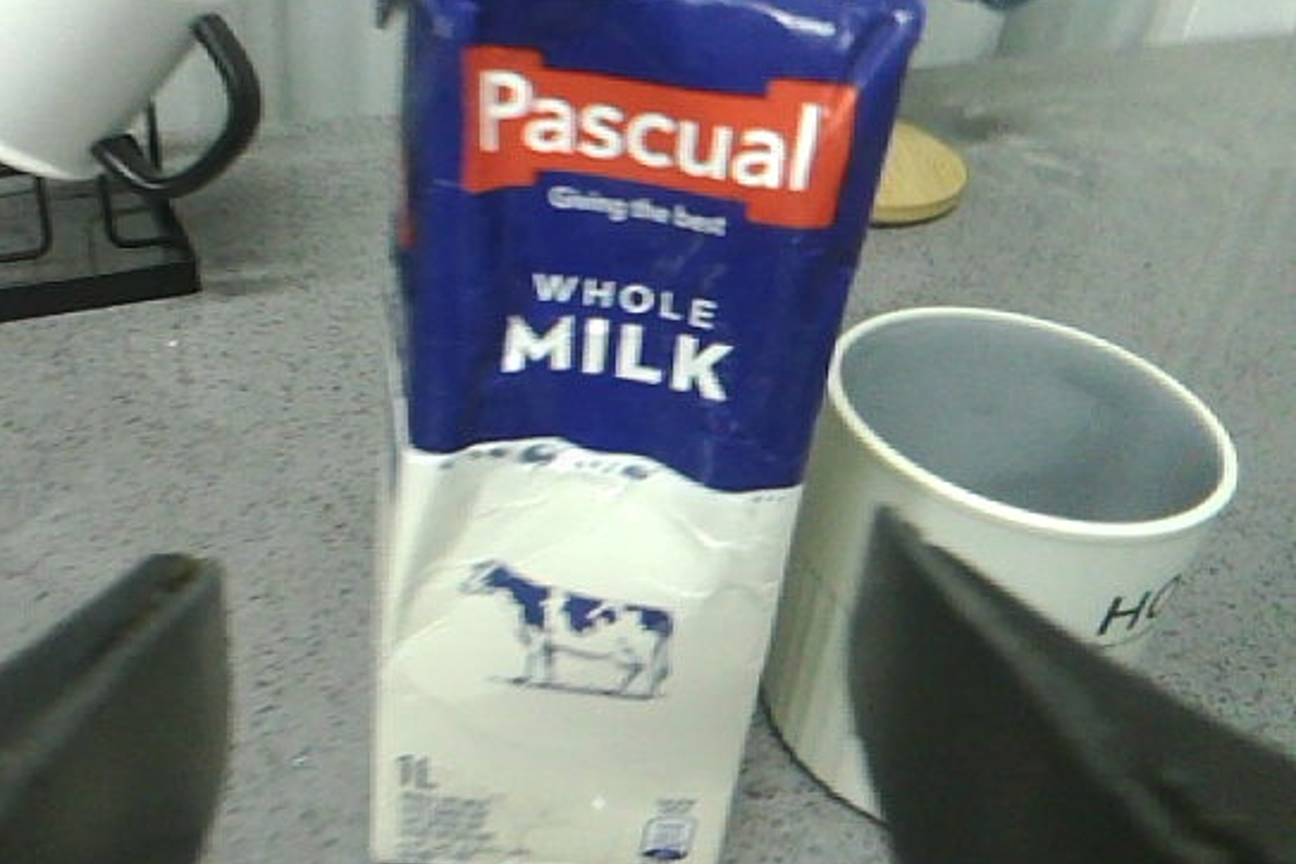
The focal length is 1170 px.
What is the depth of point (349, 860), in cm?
25.8
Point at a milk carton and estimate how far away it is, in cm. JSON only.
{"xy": [662, 32], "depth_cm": 15.6}
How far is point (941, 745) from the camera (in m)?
0.09
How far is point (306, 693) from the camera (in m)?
0.29
